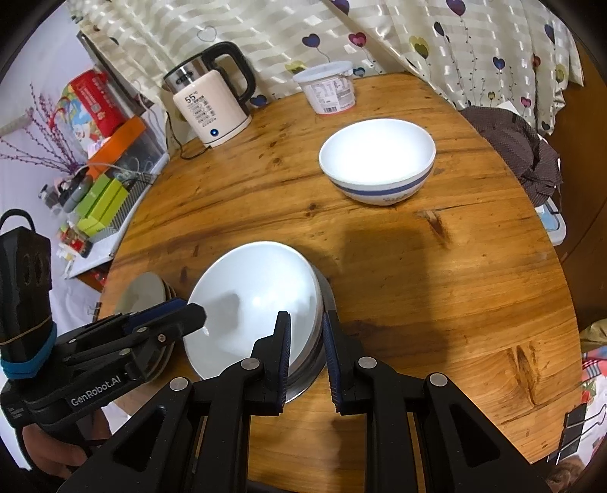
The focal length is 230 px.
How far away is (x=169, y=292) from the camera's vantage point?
0.246 metres

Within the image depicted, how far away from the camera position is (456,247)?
6.95 inches

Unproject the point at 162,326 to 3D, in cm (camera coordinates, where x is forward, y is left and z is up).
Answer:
(12.5, 9.0, -4.4)

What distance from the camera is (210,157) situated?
0.476 meters

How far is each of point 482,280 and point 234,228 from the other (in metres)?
0.288

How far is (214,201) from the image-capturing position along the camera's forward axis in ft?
1.170

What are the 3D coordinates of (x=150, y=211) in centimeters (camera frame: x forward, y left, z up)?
(46.5, 36.4, 11.2)

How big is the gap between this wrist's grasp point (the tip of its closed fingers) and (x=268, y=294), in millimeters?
62

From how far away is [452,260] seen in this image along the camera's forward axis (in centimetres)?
17.3

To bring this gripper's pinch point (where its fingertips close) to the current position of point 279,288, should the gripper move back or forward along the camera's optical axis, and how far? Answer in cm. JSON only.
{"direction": "forward", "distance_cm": 5.0}

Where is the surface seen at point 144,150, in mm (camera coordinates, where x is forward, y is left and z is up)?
(655, 590, 399)

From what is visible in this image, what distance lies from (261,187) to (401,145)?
20.0 cm

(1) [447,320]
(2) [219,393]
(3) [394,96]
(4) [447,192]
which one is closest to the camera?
(2) [219,393]

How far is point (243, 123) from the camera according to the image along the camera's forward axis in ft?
1.616

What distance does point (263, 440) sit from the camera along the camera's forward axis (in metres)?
0.150

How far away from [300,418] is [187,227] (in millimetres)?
323

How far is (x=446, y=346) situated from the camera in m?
0.142

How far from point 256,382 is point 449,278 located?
17.0cm

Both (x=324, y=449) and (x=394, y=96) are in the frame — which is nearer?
(x=324, y=449)

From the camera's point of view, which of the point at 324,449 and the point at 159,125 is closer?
the point at 324,449

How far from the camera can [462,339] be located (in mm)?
139

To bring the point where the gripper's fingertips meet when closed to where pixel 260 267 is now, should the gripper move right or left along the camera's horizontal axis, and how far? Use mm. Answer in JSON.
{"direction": "left", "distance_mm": 34}

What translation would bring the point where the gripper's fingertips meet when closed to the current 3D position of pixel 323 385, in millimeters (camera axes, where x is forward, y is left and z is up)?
(34, -15, -63)

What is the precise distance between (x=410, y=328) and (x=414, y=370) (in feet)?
0.110

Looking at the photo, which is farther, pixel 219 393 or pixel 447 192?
pixel 447 192

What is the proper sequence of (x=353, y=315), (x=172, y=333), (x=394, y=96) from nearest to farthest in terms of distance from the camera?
(x=172, y=333), (x=353, y=315), (x=394, y=96)

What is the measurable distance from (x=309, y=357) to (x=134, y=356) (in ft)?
0.318
